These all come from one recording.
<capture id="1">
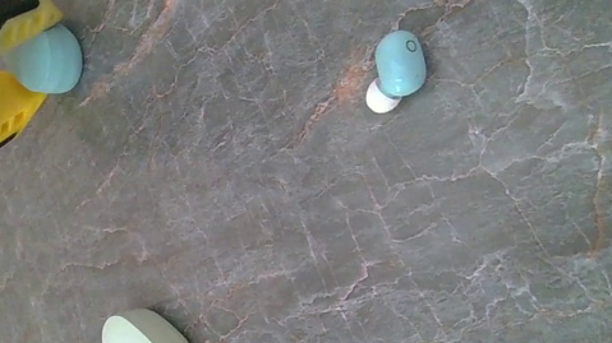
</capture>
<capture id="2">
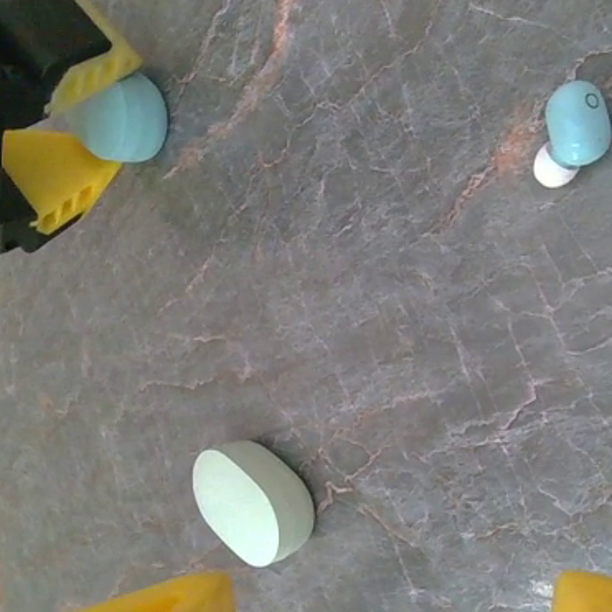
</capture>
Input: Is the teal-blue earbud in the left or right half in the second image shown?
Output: right
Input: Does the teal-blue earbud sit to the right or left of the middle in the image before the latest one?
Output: right
